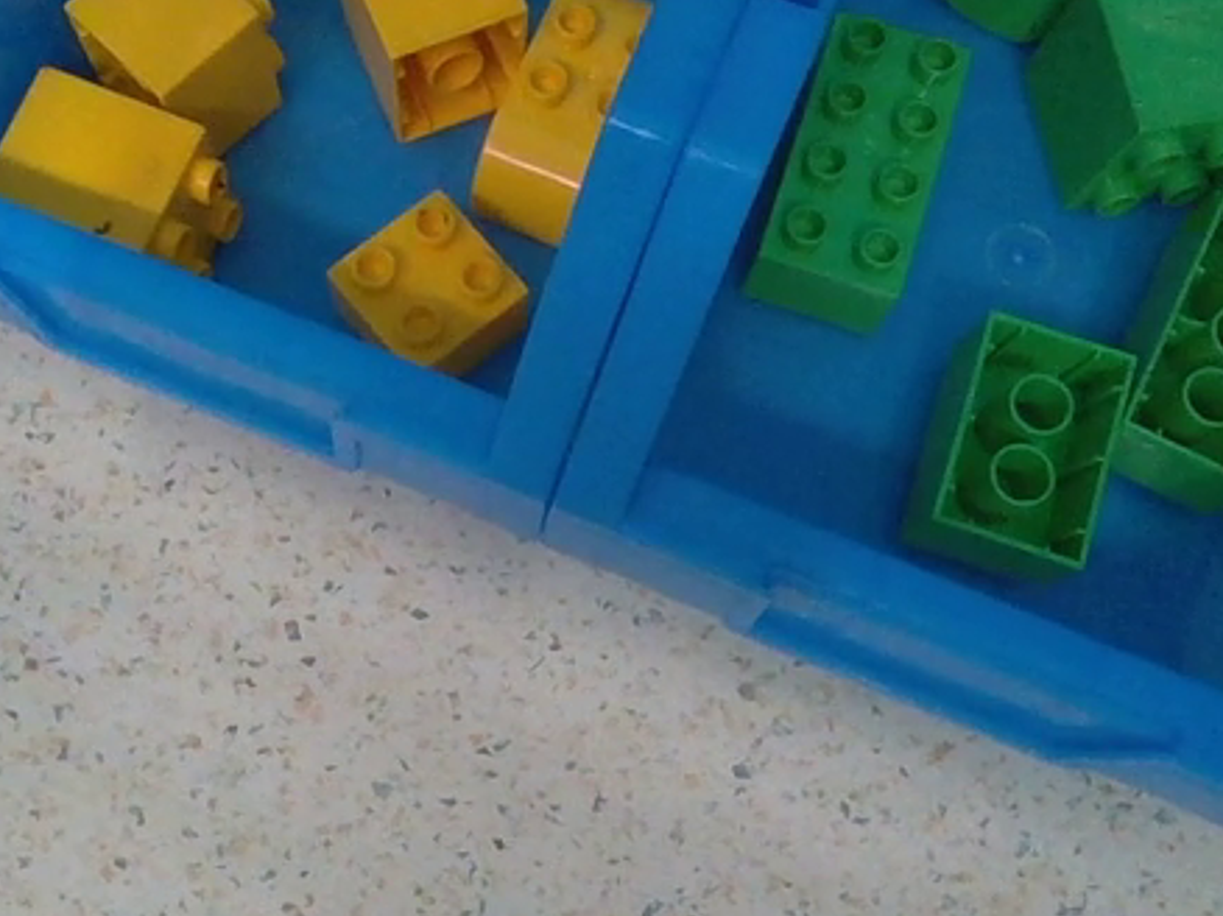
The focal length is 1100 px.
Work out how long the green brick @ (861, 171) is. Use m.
Around 0.067 metres, longest side.

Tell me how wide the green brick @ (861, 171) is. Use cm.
Looks like 3.0 centimetres.

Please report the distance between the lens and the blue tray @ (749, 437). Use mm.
About 247 millimetres from the camera.

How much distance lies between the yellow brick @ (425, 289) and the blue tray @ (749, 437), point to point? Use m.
I'd say 0.080 metres.

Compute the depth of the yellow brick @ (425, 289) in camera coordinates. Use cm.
Depth: 23.3 centimetres.

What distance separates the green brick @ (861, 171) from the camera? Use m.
0.237 metres.

